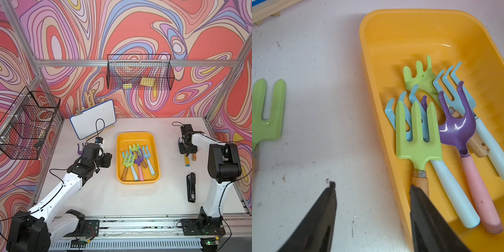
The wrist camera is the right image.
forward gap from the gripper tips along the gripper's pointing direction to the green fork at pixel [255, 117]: 13 cm
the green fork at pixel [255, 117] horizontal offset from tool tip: left: 16 cm
